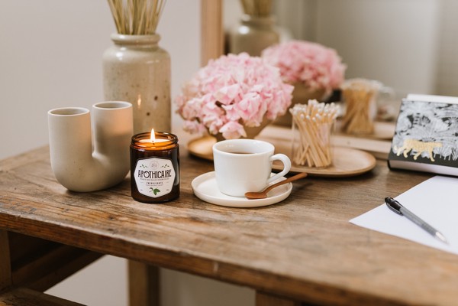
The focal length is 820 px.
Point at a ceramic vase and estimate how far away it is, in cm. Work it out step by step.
Position in the image: (140, 79)
Edge pixels: (122, 34), (158, 131)
Span in pixels = √((158 - 122)² + (131 - 34)²) = 103 px
True span ≈ 16.8 cm
Distance from the camera = focal length · true span / span in pixels = 820 · 16.8 / 103 = 133.7 cm
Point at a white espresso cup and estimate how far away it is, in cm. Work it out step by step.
Position in the image: (246, 165)
Edge pixels: (214, 167), (290, 162)
Span in pixels = √((290 - 214)² + (167 - 162)²) = 76 px
True span ≈ 10.9 cm
Distance from the camera = focal length · true span / span in pixels = 820 · 10.9 / 76 = 117.6 cm
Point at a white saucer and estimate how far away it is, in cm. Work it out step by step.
Position in the image: (221, 199)
Edge pixels: (192, 189), (287, 196)
Span in pixels = √((287 - 192)² + (196 - 189)²) = 95 px
True span ≈ 13.9 cm
Distance from the camera = focal length · true span / span in pixels = 820 · 13.9 / 95 = 120.0 cm
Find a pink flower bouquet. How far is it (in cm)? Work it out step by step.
Position in the image: (233, 96)
Edge pixels: (178, 109), (292, 86)
Span in pixels = √((292 - 178)² + (109 - 86)²) = 116 px
True span ≈ 19.0 cm
Distance from the camera = focal length · true span / span in pixels = 820 · 19.0 / 116 = 134.3 cm
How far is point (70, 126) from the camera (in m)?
1.174
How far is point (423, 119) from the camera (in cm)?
130.9
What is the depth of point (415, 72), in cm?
170.4
